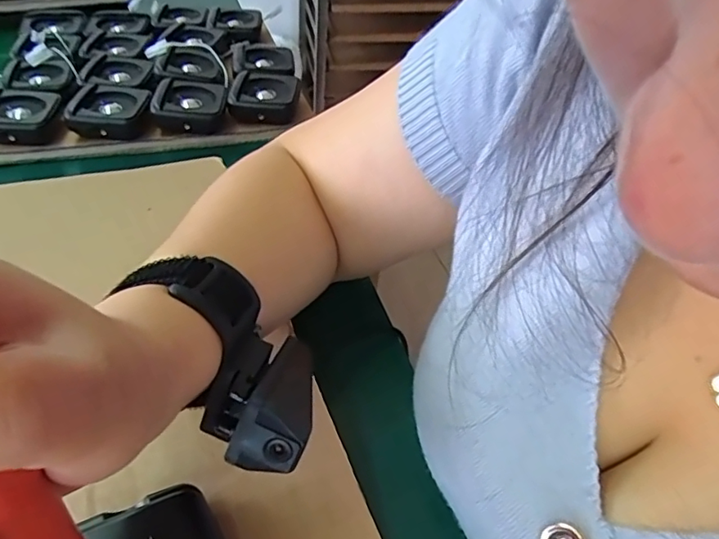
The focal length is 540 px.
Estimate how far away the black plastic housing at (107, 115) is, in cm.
51.5
